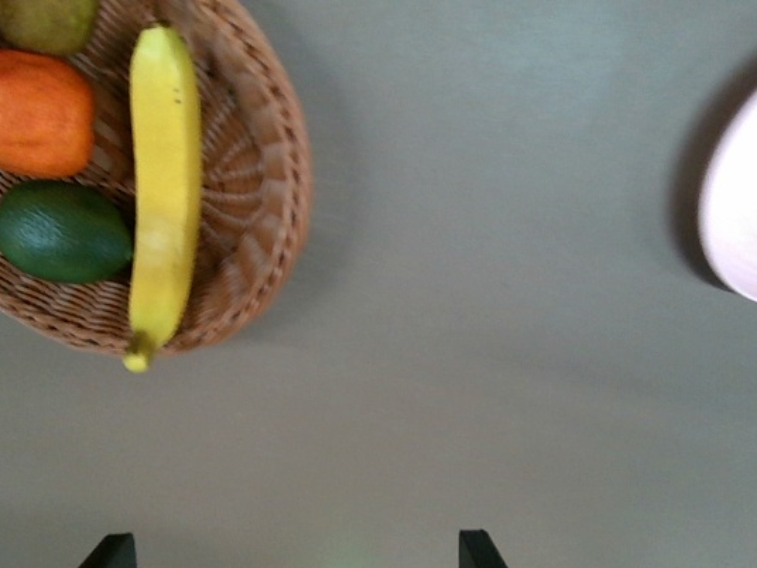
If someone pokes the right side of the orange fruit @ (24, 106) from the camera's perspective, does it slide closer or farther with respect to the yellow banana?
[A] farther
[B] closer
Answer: A
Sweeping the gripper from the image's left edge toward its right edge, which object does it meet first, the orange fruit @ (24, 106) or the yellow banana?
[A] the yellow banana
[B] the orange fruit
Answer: B
